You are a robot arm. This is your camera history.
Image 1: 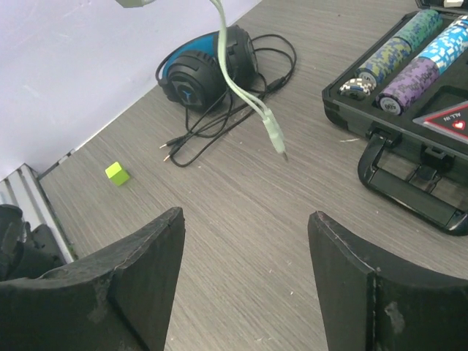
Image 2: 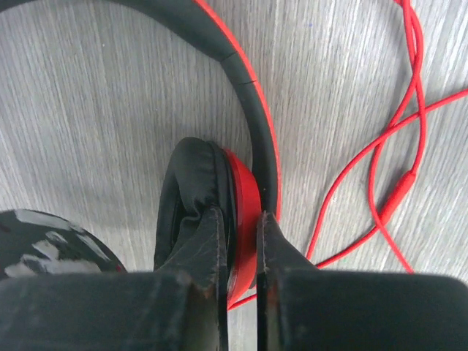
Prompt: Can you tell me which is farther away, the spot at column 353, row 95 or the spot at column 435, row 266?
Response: The spot at column 435, row 266.

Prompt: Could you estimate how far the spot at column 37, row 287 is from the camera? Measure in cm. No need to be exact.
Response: ~3 centimeters.

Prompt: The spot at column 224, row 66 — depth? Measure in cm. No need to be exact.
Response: ~17 centimeters.

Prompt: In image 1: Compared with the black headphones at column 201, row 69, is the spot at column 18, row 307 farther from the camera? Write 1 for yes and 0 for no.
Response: 0

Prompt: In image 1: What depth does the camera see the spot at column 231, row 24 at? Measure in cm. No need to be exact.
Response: ~74 centimeters.

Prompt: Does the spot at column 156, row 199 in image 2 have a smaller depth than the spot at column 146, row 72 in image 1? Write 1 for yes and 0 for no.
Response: 1

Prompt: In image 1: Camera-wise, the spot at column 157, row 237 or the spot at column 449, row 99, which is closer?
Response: The spot at column 157, row 237.

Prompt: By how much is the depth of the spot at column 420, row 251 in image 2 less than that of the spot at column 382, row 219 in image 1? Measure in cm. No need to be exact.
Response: 13 centimeters.

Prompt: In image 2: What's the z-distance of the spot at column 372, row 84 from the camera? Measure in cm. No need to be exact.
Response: ~17 centimeters.

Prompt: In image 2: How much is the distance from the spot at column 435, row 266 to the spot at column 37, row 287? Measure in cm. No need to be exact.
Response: ~25 centimeters.

